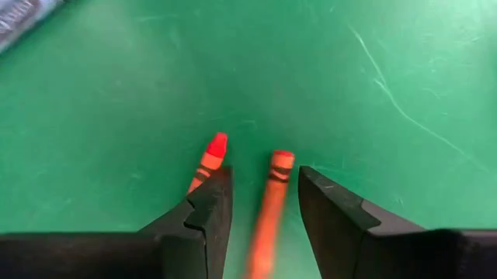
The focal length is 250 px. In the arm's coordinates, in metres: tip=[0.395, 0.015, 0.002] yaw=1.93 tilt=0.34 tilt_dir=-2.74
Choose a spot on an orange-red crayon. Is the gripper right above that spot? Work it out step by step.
Orange-red crayon: at (261, 260)
Where the gripper would land: (271, 179)
Error right in the image ≈ -0.004 m
Error up in the image ≈ -0.037 m
Image right, in the arm's axes = (cos(yaw), sin(yaw)) = (cos(1.93), sin(1.93)) = (-0.352, 0.936)
Image up, in the arm's axes = (-sin(yaw), cos(yaw)) = (-0.936, -0.352)
Move = error right × image right + error up × image up = -0.004 × (-0.352, 0.936) + (-0.037) × (-0.936, -0.352) = (0.036, 0.009) m
New position = tip + move = (0.395, 0.015) + (0.036, 0.009) = (0.431, 0.024) m
Distance to move = √(0.036² + 0.009²) = 0.037 m
Lined up (within 0.02 m)? 0.037 ≥ 0.02, so no
